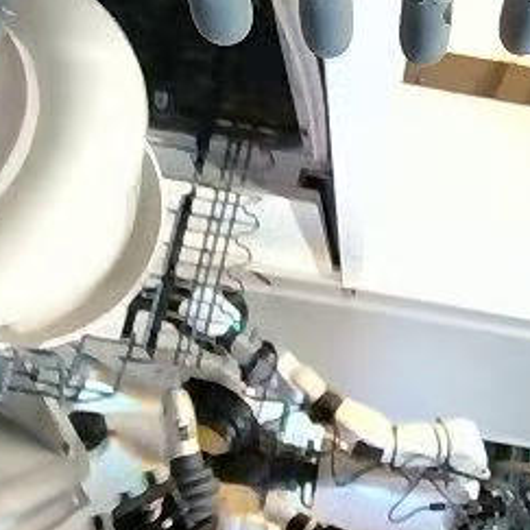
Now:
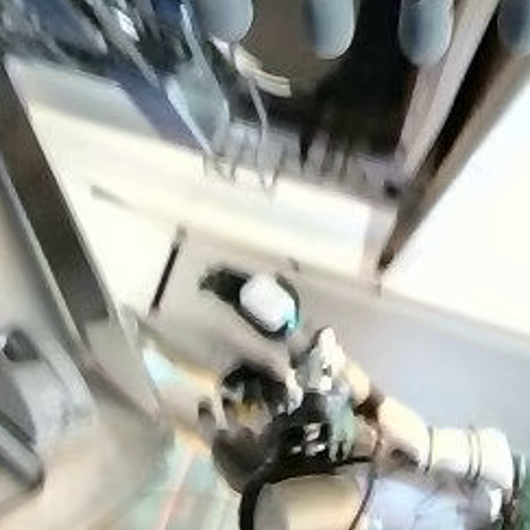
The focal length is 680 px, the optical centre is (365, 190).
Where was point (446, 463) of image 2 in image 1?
[413, 460]
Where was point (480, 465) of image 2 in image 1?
[450, 459]
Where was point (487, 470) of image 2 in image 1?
[458, 462]
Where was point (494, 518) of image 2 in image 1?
[472, 512]
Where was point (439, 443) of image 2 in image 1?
[404, 440]
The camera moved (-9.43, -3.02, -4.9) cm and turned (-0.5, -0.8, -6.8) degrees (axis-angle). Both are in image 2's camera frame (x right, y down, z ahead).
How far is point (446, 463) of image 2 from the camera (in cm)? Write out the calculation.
In image 1: (413, 460)
Lens distortion: small
Without the rotation = (413, 460) rotated by (0.5, 0.8, 6.8) degrees = (390, 458)
Shift in x = 390 - 446 = -56 px
Pixels from centre = 390 - 365 = 25 px
Depth = (focal length * move right - pixels from centre * move ahead) / shift = (680 * (-9.43) - 25 * (-4.9)) / (-56) = (-6412.4 - (-122.5)) / (-56) = -6289.9 / (-56) = 112.3 cm
